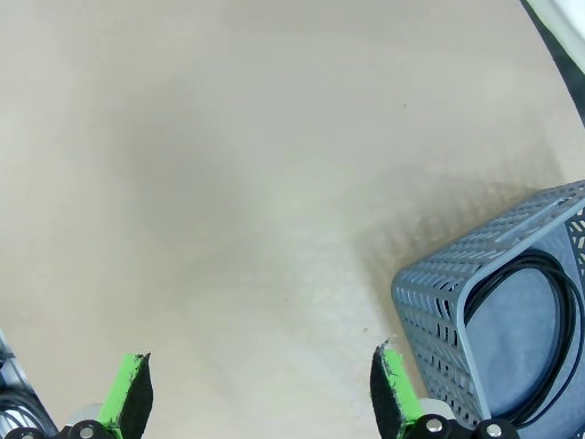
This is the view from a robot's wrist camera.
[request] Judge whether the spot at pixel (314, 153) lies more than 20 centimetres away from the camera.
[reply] Yes.
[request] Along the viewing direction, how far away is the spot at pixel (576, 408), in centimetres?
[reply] 35.4 centimetres.
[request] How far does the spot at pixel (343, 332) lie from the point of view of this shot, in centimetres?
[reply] 32.1 centimetres.
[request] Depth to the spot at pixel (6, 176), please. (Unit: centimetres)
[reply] 28.6 centimetres.
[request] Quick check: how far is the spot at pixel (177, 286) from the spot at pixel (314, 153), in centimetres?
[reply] 14.8 centimetres.
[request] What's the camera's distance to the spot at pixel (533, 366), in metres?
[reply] 0.344 metres.
